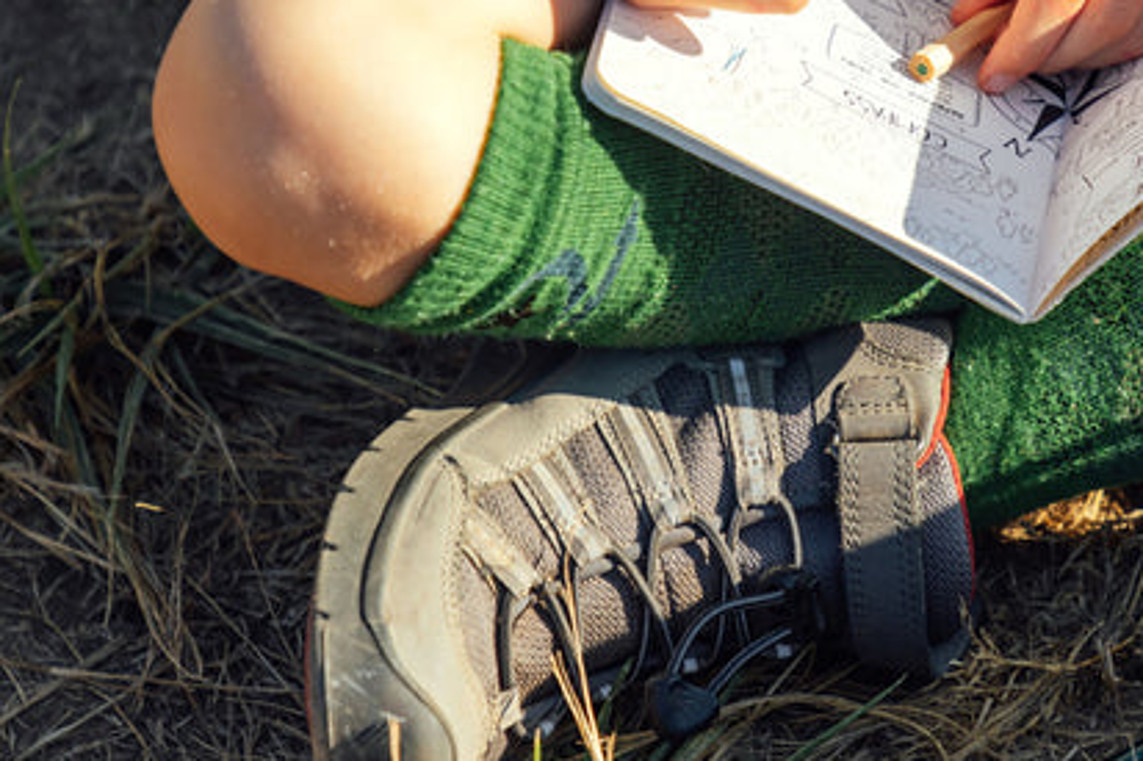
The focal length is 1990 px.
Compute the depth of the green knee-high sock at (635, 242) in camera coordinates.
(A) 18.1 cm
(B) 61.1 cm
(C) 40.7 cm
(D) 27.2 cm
B
